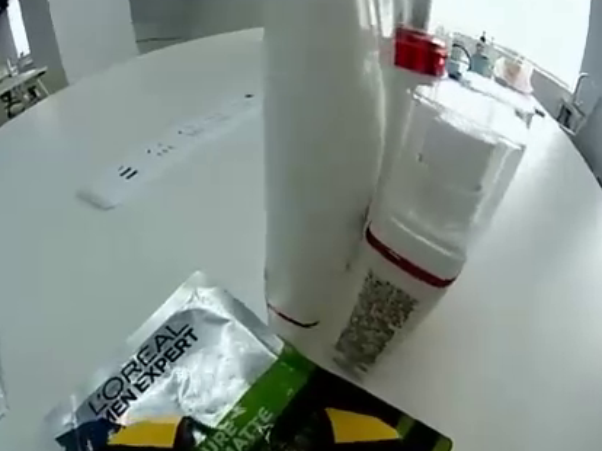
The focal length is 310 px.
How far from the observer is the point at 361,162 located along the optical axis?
2.71 inches

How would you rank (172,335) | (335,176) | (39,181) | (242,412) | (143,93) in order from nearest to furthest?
(335,176), (242,412), (172,335), (39,181), (143,93)

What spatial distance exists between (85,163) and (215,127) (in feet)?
0.47

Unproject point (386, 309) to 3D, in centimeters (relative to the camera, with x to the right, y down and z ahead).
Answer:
(2.6, 2.4, 8.6)

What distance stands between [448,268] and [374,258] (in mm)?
20

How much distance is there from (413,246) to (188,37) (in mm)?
3128

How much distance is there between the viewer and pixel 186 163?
0.823 ft

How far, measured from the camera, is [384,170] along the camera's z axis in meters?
0.07

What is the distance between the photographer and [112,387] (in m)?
0.11

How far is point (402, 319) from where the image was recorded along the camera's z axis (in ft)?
0.28

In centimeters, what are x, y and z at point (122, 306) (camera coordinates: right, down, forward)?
(-9.8, 4.3, 14.5)

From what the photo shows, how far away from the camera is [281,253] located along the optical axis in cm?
9.1

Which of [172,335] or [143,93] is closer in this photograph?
[172,335]

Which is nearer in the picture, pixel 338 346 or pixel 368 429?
pixel 368 429

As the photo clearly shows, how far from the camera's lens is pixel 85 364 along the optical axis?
11.7 centimetres

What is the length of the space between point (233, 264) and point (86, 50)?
2.49m

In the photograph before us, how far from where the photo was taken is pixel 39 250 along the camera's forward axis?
0.17 meters

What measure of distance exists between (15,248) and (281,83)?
253mm

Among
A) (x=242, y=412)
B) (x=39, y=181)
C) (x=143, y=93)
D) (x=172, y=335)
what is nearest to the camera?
(x=242, y=412)

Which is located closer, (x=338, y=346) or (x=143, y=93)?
(x=338, y=346)

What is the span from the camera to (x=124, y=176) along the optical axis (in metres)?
0.23

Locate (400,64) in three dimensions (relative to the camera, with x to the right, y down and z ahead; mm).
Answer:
(35, -55, 90)

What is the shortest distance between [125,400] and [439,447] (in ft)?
0.48
